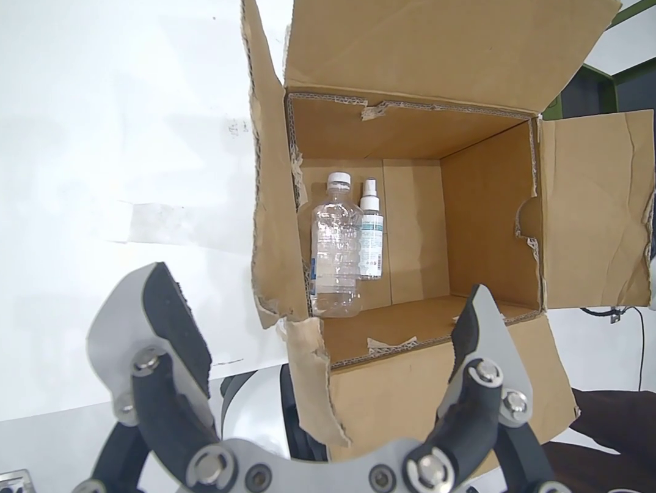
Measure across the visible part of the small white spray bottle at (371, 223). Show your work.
Real size ≈ 13.9 cm
Edges: (371, 279), (372, 178)
Apparent size = √((372 - 371)² + (279 - 178)²) = 101 px
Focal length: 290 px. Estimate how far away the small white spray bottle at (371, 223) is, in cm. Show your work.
Depth = focal length × real size / apparent size = 290 × 13.9 / 101 = 39.9 cm
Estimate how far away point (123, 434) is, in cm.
7.7
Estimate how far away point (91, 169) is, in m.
0.313
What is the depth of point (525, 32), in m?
0.231
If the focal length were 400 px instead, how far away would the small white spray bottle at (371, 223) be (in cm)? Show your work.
Depth = focal length × real size / apparent size = 400 × 13.9 / 101 = 55.0 cm
